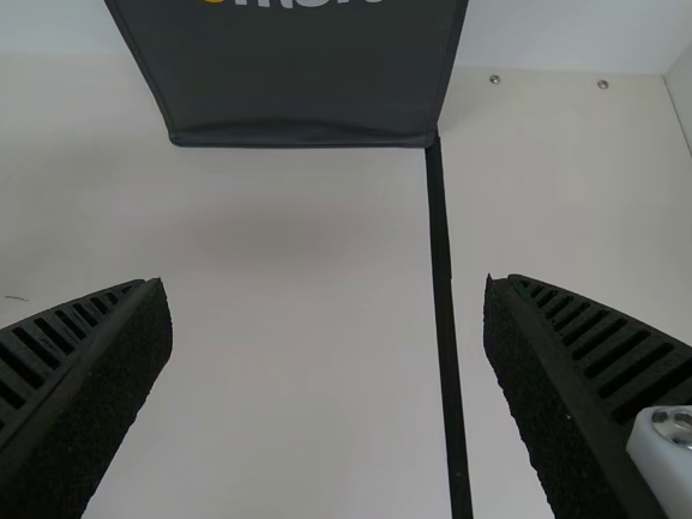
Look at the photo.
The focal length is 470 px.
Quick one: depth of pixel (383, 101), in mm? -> 472
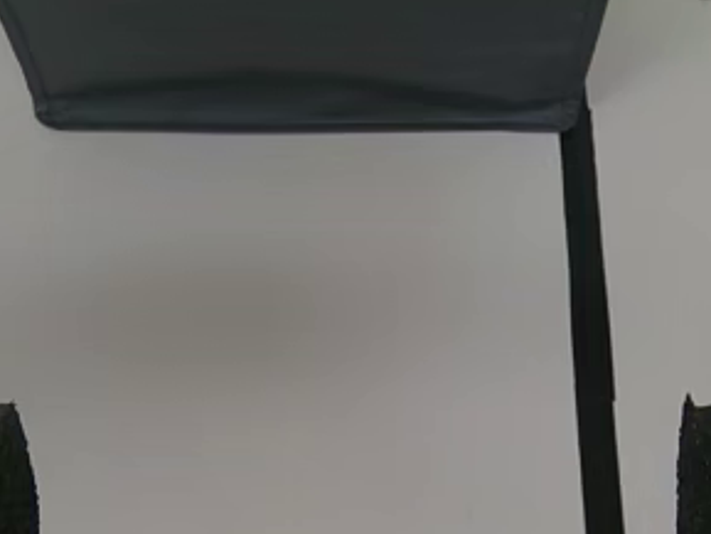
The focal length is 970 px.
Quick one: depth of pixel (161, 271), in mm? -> 501
